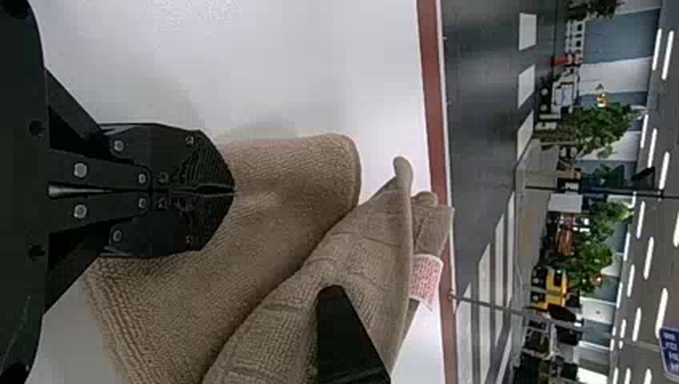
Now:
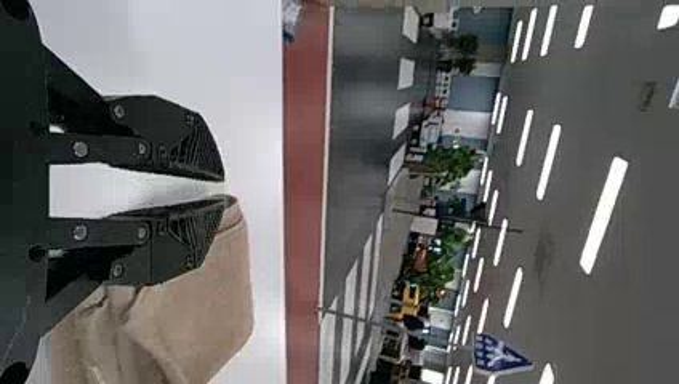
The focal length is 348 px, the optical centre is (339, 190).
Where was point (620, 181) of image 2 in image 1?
out of view
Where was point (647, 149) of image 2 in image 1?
out of view
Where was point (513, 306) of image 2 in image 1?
out of view
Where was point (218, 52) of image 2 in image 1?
out of view
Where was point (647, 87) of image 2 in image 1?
out of view
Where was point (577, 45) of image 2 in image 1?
out of view
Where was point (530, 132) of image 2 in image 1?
out of view
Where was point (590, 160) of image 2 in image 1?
out of view
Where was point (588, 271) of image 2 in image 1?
out of view
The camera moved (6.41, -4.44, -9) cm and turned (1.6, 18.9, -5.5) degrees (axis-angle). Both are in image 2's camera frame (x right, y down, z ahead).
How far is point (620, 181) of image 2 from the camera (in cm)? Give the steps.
Match in image 1: out of view, so can't triangulate
Estimated depth ~ 334.3 cm
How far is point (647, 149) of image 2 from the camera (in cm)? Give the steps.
Match in image 1: out of view, so can't triangulate
Estimated depth ~ 299.6 cm
